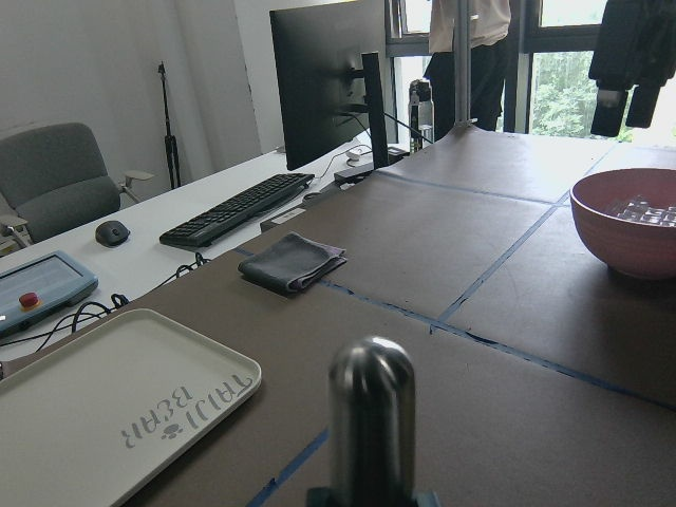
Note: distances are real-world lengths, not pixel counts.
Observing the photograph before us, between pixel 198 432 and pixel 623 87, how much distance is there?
46.9 centimetres

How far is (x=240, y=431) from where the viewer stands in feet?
1.56

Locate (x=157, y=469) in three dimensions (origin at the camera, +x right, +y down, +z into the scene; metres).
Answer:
(-0.159, 0.188, 0.431)

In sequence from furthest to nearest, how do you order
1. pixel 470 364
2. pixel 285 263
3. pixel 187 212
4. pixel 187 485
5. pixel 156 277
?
pixel 187 212 > pixel 156 277 > pixel 285 263 > pixel 470 364 > pixel 187 485

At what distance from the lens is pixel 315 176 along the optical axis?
4.662 feet

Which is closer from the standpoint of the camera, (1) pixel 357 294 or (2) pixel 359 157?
(1) pixel 357 294

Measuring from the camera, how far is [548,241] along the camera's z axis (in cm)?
73.7

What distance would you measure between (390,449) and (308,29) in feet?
3.42

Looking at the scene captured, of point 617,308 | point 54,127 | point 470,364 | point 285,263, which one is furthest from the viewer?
point 54,127

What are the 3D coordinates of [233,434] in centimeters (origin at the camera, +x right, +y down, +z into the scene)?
(-10.0, 17.1, 47.1)

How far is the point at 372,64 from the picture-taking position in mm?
1164

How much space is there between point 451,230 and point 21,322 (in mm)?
768

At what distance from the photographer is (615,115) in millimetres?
395

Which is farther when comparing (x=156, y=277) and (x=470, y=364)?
(x=156, y=277)

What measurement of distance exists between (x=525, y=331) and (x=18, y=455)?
1.780ft

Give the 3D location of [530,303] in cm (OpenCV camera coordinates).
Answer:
(23.6, 5.8, 60.3)

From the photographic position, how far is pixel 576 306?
587mm

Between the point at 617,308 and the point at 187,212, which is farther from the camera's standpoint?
the point at 187,212

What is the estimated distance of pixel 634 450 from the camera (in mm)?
406

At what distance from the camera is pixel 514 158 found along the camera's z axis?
108.6cm

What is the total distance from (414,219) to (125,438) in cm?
56.7

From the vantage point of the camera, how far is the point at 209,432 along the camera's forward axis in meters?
0.48

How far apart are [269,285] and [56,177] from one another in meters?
1.78
